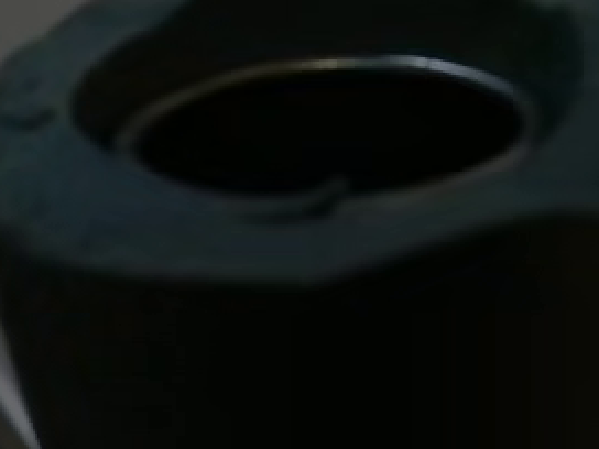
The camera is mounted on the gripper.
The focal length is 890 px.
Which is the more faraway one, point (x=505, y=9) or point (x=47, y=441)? Point (x=505, y=9).
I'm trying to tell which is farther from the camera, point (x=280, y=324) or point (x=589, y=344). Point (x=589, y=344).
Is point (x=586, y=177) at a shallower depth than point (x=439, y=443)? No.
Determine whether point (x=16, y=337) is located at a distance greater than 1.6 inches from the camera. Yes.
